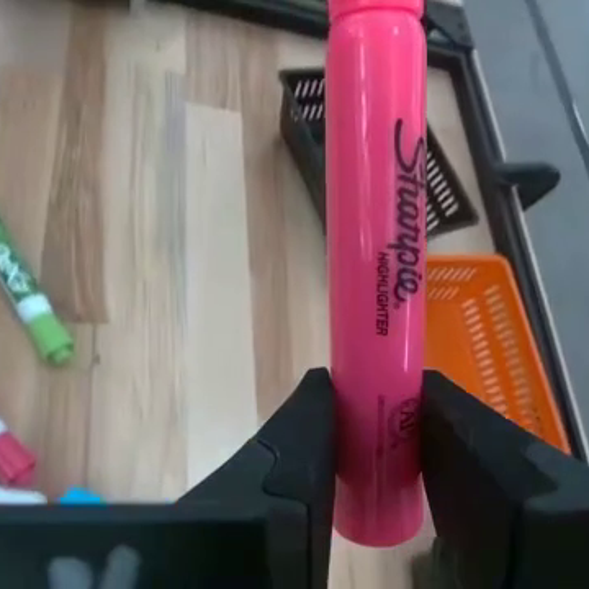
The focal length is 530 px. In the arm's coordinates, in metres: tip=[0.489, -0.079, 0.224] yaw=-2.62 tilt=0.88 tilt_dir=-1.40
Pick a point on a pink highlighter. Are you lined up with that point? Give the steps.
Pink highlighter: pixel (375, 213)
Going straight down, the gripper lands at: (375, 387)
Offset right in the image ≈ -0.015 m
Offset up in the image ≈ 0.020 m
Image right, in the arm's axes = (cos(yaw), sin(yaw)) = (cos(-2.62), sin(-2.62)) = (-0.867, -0.498)
Image up, in the arm's axes = (-sin(yaw), cos(yaw)) = (0.498, -0.867)
Move = offset right · image right + offset up · image up = -0.015 · (-0.867, -0.498) + 0.020 · (0.498, -0.867) = (0.023, -0.010) m
Target = tip + move = (0.489, -0.079) + (0.023, -0.010) = (0.512, -0.089) m
Length of the move = √(0.023² + (-0.010)²) = 0.025 m
Lined up (within 0.02 m)? 0.025 ≥ 0.02, so no
